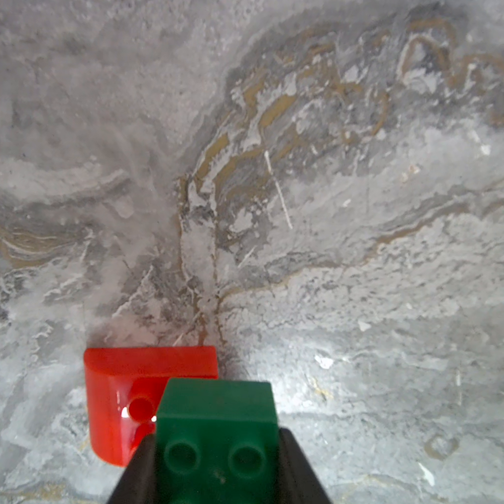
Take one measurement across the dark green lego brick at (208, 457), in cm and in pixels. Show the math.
Real span: about 3.0 cm
Edge pixels: (158, 455), (276, 460)
Span in the image = sqrt((276 - 158)^2 + (460 - 455)^2) = 118 px
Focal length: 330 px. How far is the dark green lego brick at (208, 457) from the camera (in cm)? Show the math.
Depth = focal length * real span / span in the image = 330 * 3.0 / 118 = 8.4 cm
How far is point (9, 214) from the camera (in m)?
0.110
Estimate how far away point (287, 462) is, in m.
0.079
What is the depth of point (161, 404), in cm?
8.9
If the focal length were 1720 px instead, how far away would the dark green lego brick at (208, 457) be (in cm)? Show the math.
Depth = focal length * real span / span in the image = 1720 * 3.0 / 118 = 43.7 cm
